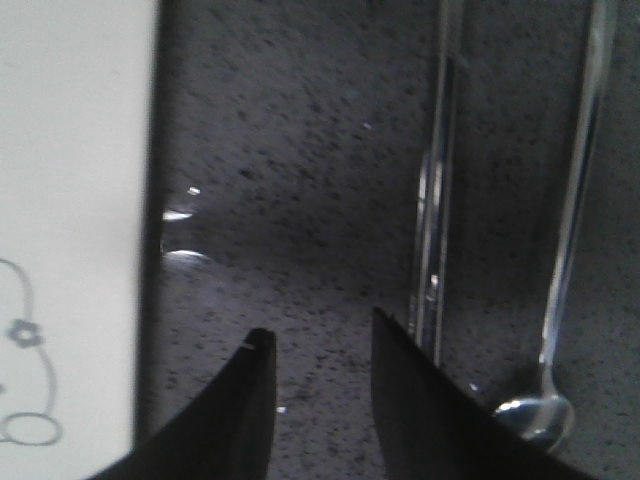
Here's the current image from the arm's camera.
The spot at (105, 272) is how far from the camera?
about 0.169m
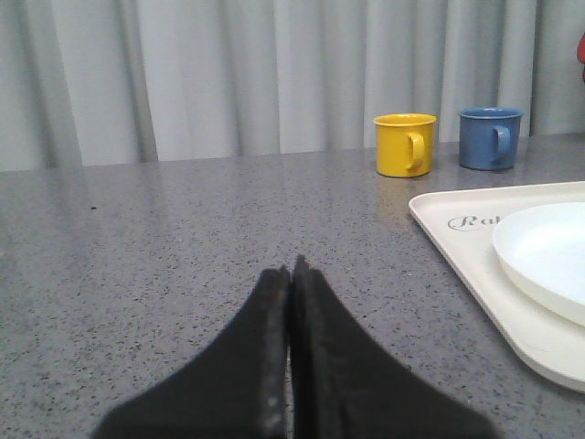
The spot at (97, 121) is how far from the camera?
about 0.694m
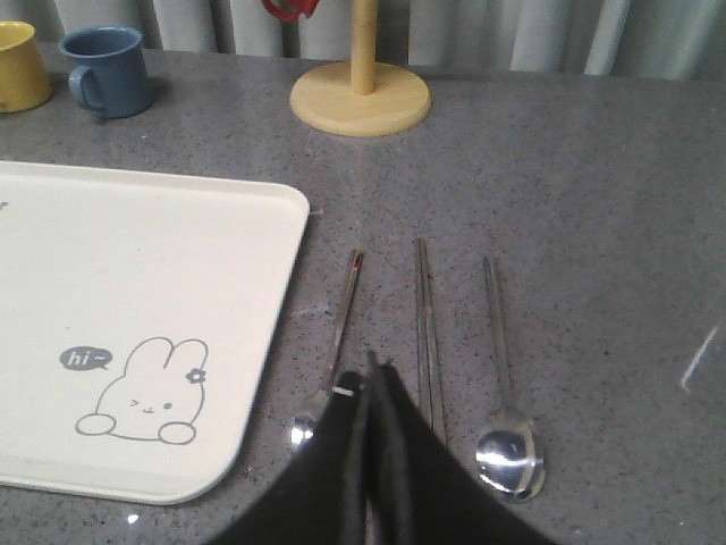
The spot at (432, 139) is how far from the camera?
about 0.543m
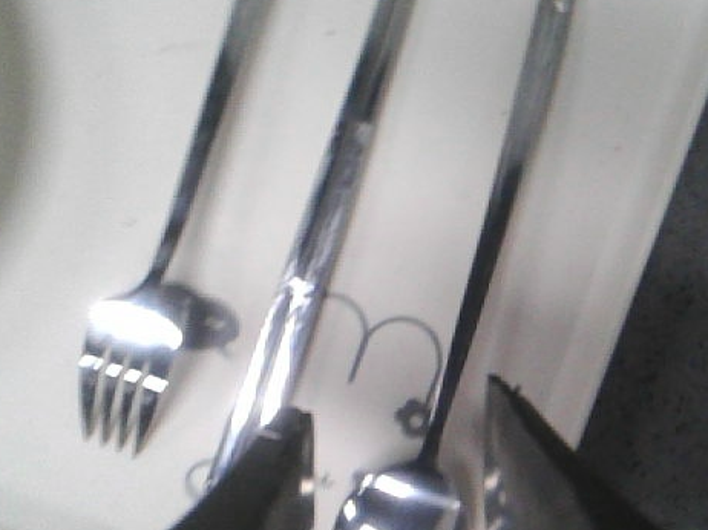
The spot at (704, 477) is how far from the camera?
about 0.208m
